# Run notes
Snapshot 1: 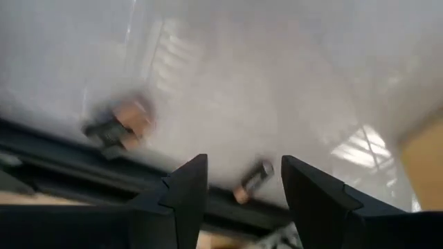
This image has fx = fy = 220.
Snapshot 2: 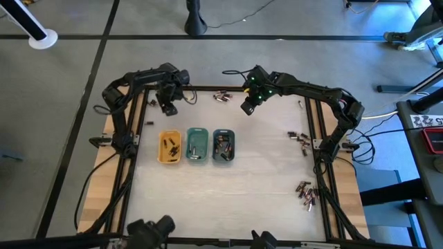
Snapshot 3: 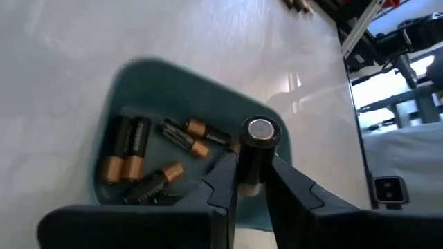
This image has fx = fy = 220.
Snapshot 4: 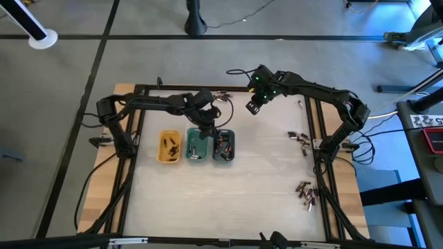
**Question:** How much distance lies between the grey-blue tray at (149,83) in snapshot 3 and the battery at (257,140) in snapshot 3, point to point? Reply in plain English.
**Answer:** My estimate is 0.110 metres.

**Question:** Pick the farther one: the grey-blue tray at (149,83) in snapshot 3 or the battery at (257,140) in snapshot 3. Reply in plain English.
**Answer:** The grey-blue tray.

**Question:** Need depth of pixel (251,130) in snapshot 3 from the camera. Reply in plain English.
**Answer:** Approximately 0.079 metres.

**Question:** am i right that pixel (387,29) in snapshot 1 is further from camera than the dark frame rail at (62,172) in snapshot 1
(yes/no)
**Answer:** No.

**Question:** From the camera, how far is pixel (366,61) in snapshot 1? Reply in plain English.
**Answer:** The camera is 0.122 metres from pixel (366,61) in snapshot 1.

